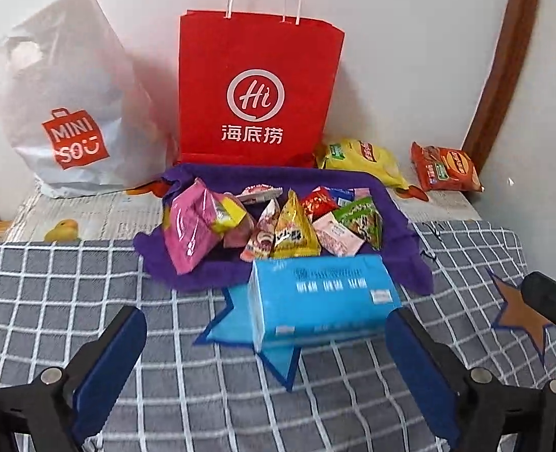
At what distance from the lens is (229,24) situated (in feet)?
1.148

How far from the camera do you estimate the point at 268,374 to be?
295 millimetres

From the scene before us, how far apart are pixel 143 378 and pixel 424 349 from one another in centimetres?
27.9

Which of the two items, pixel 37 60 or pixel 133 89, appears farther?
pixel 133 89

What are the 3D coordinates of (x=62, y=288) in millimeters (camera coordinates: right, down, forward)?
(-263, 78, 312)

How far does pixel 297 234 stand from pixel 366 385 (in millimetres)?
207

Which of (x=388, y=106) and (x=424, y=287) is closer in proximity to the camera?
(x=424, y=287)

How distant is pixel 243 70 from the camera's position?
40.1 cm

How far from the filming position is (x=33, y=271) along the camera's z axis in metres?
0.312

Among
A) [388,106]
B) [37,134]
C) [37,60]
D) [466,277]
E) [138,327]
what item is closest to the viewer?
[138,327]

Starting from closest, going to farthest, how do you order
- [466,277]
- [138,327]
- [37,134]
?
[138,327]
[37,134]
[466,277]

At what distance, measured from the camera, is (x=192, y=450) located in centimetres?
21.8

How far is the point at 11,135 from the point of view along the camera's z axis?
340 mm

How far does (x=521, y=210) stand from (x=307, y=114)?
1.823 feet

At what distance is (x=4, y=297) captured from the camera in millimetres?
276

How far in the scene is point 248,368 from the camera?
0.971 ft

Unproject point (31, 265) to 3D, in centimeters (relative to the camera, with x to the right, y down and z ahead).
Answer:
(-32.0, 5.3, 31.4)

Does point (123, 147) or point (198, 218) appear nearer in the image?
point (198, 218)

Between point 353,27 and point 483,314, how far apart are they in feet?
1.758

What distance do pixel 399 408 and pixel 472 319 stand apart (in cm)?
18.7

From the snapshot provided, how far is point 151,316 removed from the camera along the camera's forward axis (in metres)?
0.318

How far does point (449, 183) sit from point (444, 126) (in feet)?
0.518

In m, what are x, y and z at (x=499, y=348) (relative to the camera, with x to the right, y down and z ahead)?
(0.315, 0.172, 0.337)
